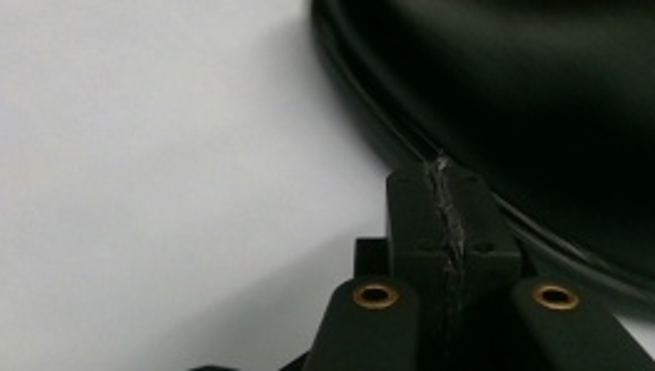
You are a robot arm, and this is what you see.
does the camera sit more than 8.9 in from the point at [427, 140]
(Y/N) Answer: N
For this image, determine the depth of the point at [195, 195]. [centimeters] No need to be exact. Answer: approximately 18 cm
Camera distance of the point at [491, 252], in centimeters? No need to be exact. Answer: approximately 8 cm
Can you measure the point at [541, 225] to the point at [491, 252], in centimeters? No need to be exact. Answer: approximately 9 cm
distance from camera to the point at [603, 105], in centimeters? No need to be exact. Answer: approximately 16 cm
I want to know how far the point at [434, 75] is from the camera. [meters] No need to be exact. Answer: approximately 0.17 m
